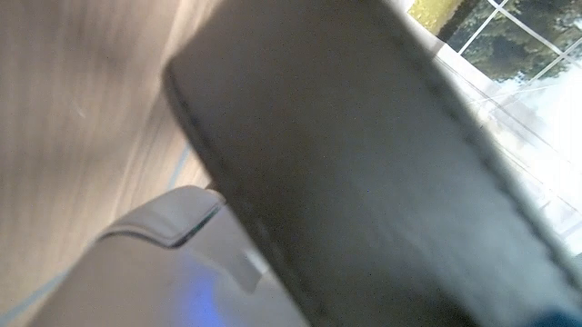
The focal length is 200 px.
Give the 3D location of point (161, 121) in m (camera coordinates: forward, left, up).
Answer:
(0.181, 0.119, 0.041)

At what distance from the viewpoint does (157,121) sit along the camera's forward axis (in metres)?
0.176

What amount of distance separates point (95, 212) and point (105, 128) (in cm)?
8.7

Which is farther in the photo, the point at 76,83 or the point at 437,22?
the point at 437,22

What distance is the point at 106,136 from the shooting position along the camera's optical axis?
13.6 centimetres

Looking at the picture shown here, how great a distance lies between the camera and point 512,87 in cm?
38.5

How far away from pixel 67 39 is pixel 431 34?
1.661 ft

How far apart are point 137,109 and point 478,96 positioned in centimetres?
56.1

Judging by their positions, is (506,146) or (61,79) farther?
(506,146)

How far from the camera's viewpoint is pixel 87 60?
9.8cm

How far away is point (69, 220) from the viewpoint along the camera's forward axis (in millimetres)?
152

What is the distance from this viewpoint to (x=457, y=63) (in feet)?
1.293

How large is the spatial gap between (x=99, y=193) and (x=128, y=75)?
0.100m

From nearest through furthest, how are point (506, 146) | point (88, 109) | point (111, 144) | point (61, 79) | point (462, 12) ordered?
point (61, 79)
point (88, 109)
point (111, 144)
point (462, 12)
point (506, 146)

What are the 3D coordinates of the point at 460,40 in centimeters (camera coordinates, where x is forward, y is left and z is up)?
(37.9, -31.1, 22.6)

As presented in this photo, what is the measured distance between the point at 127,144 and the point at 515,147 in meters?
0.643

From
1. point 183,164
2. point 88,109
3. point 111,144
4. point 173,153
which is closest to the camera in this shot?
point 88,109

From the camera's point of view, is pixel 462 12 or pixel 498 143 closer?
pixel 462 12

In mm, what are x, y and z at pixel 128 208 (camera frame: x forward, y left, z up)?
(224, 184, -39)

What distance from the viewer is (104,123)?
128 millimetres

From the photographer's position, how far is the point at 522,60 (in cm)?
36.5

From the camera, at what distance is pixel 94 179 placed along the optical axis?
0.150 metres

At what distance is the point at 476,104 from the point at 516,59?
0.083 metres
